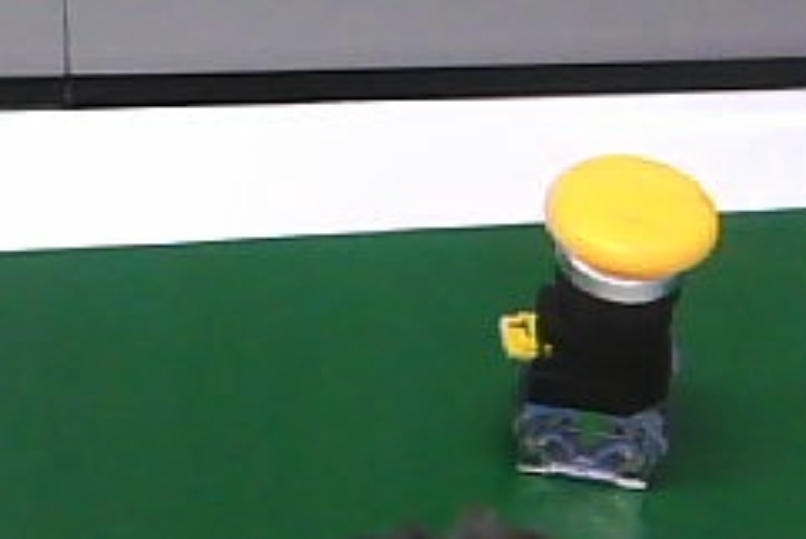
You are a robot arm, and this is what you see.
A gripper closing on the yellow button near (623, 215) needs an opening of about 3.7cm.
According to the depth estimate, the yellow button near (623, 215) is 35.6cm from the camera.
